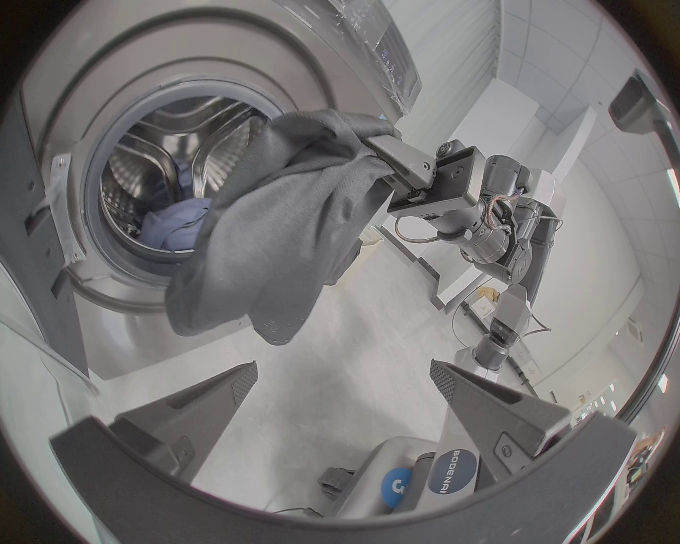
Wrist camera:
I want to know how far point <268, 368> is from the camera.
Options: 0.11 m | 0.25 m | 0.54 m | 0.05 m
0.54 m
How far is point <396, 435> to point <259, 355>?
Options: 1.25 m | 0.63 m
0.63 m
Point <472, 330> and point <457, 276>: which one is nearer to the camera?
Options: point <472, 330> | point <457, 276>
point <457, 276>
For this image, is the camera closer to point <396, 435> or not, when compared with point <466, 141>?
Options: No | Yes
Yes
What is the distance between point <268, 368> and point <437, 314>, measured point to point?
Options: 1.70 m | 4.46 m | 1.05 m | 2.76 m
1.70 m
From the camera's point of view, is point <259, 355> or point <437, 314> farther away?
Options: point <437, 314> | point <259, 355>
point <437, 314>
